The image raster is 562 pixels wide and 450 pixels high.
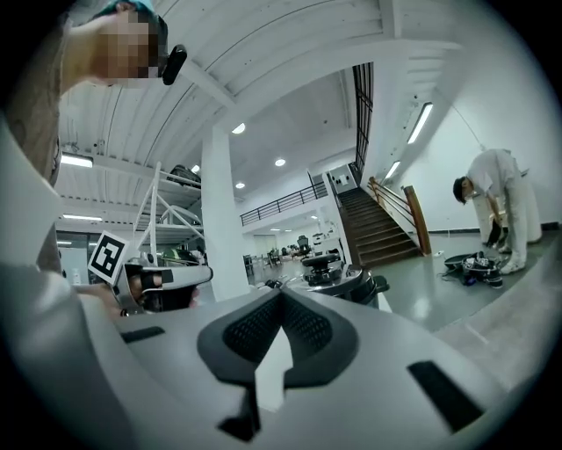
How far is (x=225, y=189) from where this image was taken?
1.27m

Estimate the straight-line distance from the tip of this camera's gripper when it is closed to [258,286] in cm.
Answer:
146.5

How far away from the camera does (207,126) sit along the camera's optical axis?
4.496 feet

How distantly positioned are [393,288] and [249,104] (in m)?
2.74

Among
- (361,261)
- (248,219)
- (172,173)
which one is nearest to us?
(172,173)

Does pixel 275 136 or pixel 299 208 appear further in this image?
pixel 299 208

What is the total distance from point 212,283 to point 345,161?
332.59 inches

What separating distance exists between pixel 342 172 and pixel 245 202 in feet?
21.34

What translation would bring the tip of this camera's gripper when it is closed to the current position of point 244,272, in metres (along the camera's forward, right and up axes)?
(1.068, -0.332, -0.411)

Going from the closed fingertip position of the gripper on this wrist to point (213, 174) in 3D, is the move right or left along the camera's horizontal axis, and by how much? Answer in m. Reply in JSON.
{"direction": "left", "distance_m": 0.659}

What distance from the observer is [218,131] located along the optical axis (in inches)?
53.40

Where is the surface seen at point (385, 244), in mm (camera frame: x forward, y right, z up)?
(2377, 2254, -477)

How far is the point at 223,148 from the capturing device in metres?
1.38

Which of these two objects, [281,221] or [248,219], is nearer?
[281,221]

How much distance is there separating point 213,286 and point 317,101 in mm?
6293

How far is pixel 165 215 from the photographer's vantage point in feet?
3.52

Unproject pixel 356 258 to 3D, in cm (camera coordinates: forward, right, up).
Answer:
(222.4, 140.3, -67.6)

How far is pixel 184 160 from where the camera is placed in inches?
69.38

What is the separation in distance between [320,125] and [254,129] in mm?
3002

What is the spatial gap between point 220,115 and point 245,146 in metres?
4.63

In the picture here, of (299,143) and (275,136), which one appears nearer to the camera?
(275,136)

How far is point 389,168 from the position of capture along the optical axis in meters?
3.70

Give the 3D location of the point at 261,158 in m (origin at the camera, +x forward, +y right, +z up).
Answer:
(6.273, -0.984, 3.235)

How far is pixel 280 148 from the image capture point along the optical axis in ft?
19.63

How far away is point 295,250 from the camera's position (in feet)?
23.65

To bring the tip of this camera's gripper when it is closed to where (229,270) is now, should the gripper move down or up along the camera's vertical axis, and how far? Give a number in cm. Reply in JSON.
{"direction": "down", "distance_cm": 35.7}

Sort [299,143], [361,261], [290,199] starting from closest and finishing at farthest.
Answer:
[361,261]
[299,143]
[290,199]
